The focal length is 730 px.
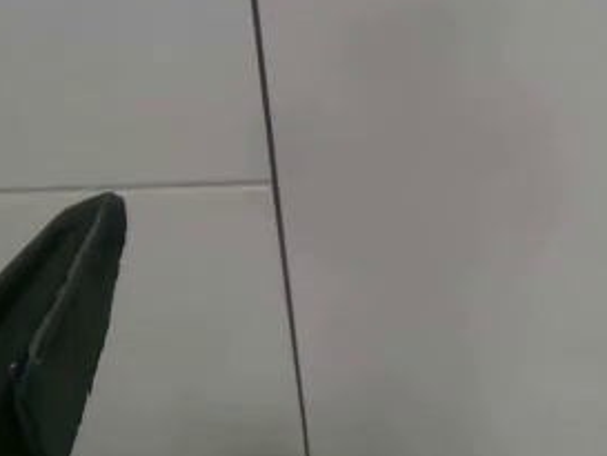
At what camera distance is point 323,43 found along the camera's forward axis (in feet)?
0.93

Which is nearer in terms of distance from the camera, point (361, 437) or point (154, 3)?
point (154, 3)

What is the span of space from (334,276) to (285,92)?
10.8 cm

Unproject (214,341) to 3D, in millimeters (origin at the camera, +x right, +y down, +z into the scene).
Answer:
(-47, 61, 400)

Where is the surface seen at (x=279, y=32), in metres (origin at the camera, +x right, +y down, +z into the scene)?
(-0.009, -0.075, 0.282)

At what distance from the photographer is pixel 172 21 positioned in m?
0.28

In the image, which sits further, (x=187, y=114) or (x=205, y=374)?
(x=205, y=374)

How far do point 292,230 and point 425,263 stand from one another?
0.07 metres

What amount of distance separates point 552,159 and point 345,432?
22.8cm

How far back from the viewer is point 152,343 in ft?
1.31

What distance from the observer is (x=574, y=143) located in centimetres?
31.1

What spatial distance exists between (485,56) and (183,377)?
0.809 ft

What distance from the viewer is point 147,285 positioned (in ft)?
1.22

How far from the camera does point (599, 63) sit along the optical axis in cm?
28.7

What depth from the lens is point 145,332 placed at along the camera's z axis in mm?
394

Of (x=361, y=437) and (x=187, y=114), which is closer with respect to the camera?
(x=187, y=114)

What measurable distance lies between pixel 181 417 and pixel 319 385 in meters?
0.09

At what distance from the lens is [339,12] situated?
0.28 metres

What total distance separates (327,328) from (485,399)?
0.383ft

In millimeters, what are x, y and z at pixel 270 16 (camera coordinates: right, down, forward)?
(-12, -80, 278)

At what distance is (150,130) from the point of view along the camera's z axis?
1.022 feet
